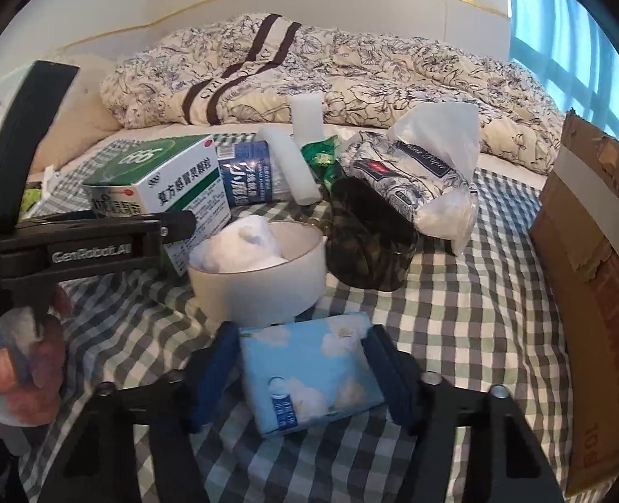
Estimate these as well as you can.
in the picture how much farther away the spot at pixel (314, 143) is than the spot at pixel (256, 155)
Tell me briefly.

Roughly 1.3 in farther from the camera.

In this picture, how far from the camera is the spot at pixel (123, 178)? Tell me briefly.

Roughly 4.6 in.

Tell me if the spot at pixel (417, 154) is nearer to the camera than 20 in. True or false?

True

Which is the more distant of the spot at pixel (172, 120) and the spot at pixel (454, 71)? Tell me briefly.

The more distant is the spot at pixel (172, 120).

